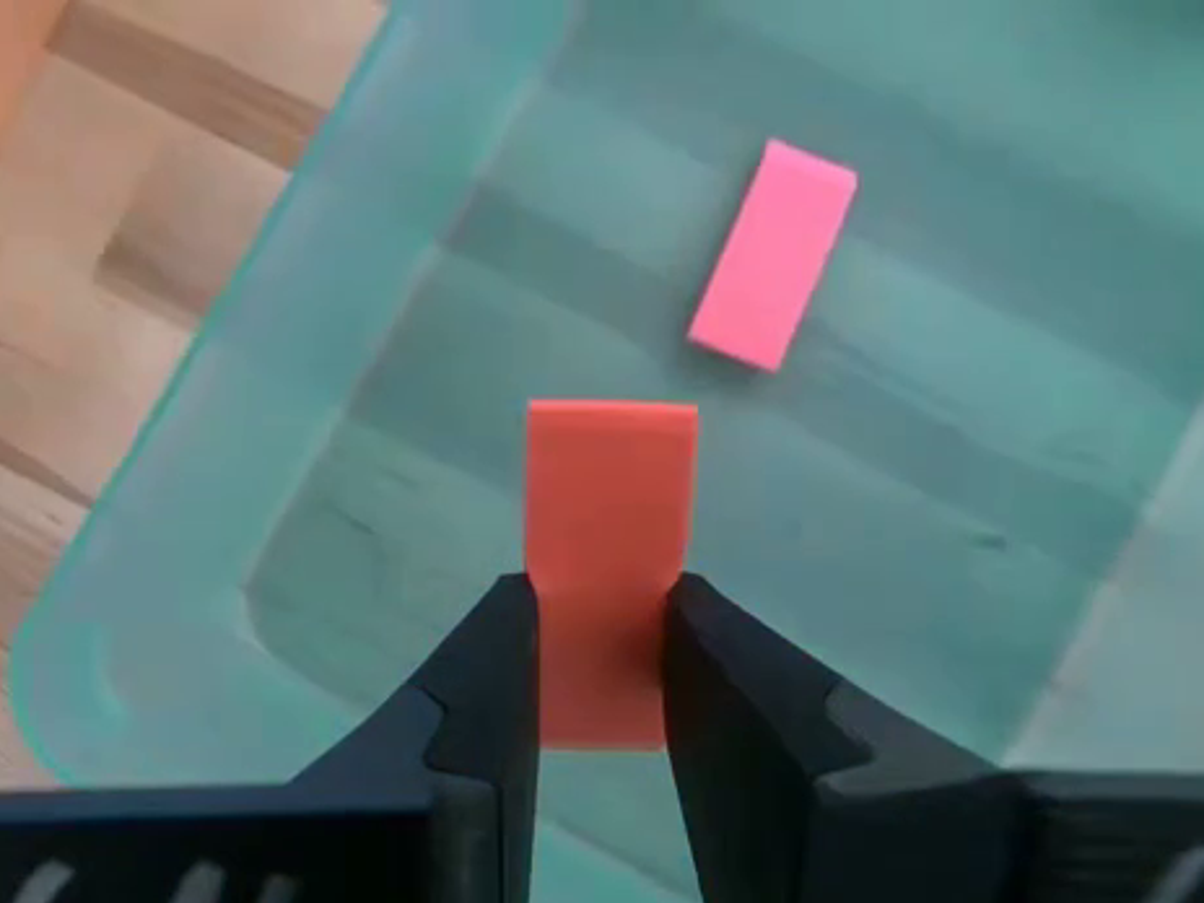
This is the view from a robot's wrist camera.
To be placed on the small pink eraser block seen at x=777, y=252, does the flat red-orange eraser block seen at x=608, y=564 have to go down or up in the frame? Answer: Up.
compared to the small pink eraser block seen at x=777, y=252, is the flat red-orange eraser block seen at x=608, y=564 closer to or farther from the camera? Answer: Closer.
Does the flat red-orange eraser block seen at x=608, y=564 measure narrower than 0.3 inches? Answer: No.
